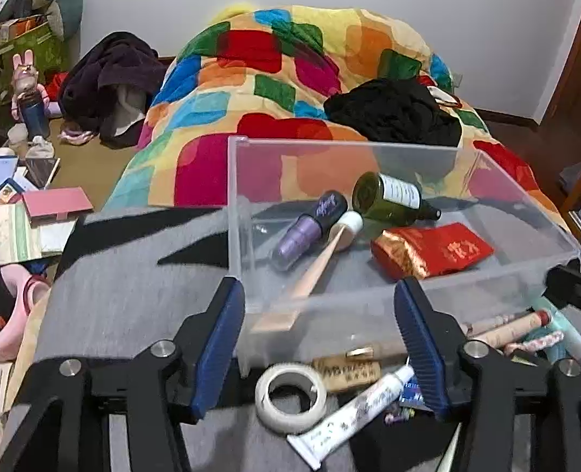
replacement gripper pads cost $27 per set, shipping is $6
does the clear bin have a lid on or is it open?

open, no lid

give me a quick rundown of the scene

A clear plastic bin holding a few small items, including a purple tube and a red packet, sits on a dark cloth with a light dotted pattern. More small objects, including a white ring, are scattered in front of it near the dark gripper fingers. Behind it is a bright multicoloured patchwork cloth with dark fabric on top, and there's clutter off to the left.

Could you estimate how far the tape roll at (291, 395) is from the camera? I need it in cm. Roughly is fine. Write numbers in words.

nineteen centimetres

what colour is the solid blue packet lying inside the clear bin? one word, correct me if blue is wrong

Red

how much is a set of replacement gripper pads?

$27 per set

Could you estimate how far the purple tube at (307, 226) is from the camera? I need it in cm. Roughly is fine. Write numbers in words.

twenty-six centimetres

